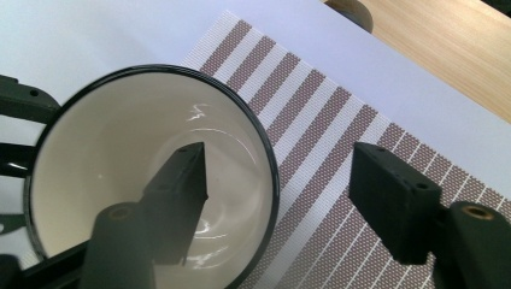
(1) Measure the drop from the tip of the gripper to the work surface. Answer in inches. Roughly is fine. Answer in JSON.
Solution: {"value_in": 3}
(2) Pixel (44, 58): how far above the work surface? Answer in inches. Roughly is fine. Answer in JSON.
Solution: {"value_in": 0}
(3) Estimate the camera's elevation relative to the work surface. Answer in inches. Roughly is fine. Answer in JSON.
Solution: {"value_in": 7}
